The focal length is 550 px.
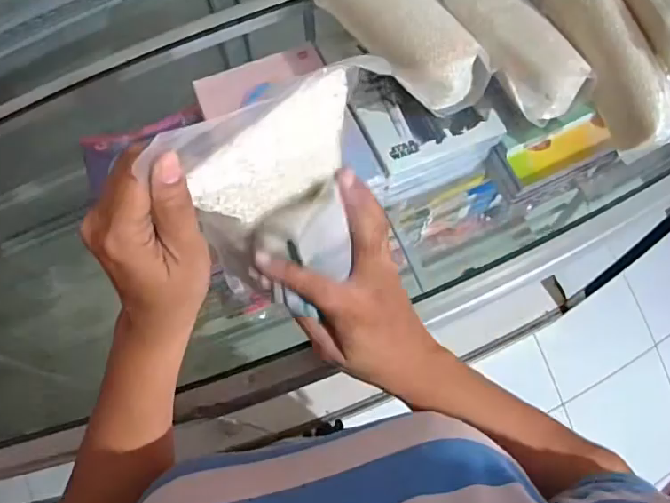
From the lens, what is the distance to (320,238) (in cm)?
34.9

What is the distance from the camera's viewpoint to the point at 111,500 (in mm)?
353

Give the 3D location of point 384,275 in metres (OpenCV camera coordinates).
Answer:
(0.036, 0.017, 0.392)

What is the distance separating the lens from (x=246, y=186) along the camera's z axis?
1.043 ft

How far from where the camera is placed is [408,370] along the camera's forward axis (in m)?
0.409

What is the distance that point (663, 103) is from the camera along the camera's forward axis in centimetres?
45.8

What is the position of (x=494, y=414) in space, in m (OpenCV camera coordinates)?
(0.134, 0.129, 0.417)

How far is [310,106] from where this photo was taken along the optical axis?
32.2 centimetres

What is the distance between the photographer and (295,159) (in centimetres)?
32.8

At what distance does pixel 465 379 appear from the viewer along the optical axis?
43.1cm

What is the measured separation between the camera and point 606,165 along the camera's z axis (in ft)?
2.190

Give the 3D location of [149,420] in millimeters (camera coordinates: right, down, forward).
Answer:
(-126, 121, 356)
